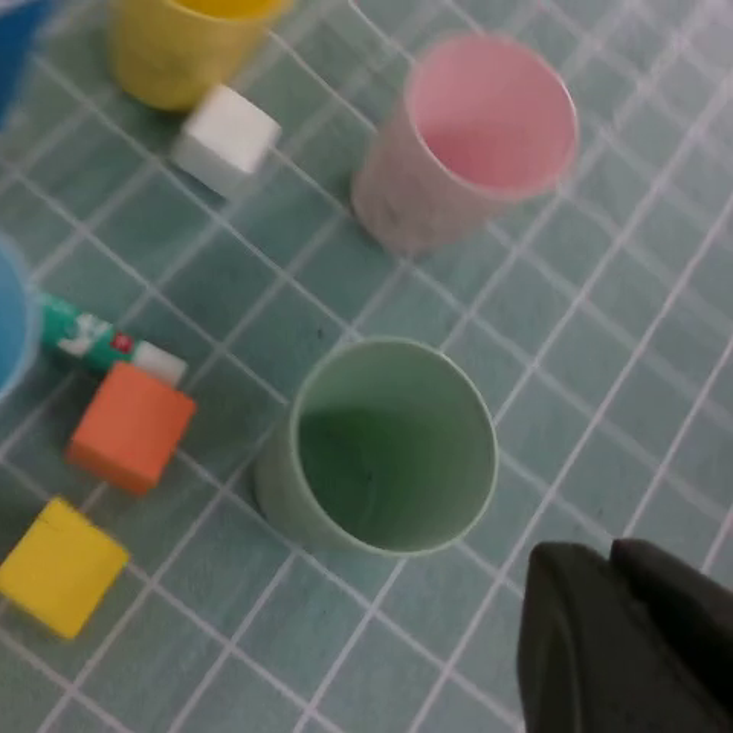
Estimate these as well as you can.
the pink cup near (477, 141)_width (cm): 6.8
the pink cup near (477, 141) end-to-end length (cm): 10.2
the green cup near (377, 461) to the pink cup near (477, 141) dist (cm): 15.6
